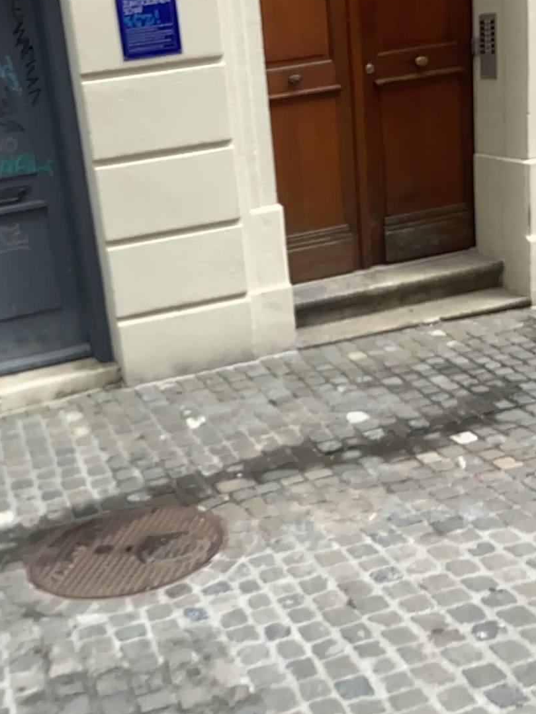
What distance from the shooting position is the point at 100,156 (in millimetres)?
4894

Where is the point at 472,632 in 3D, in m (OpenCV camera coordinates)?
(0.55, 0.75, 2.89)

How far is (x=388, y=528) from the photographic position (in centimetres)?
358

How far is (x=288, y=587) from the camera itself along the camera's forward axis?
3.28 m

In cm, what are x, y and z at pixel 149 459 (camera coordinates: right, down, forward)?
(-50, 43, 443)

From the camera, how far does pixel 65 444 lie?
4.66 m

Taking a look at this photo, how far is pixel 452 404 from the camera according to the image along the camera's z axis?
4641 mm

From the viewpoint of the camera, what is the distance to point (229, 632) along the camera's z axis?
306 cm

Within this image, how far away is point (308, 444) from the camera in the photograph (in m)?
4.37

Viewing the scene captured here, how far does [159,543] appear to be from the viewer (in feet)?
12.2

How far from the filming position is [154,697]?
2776 mm
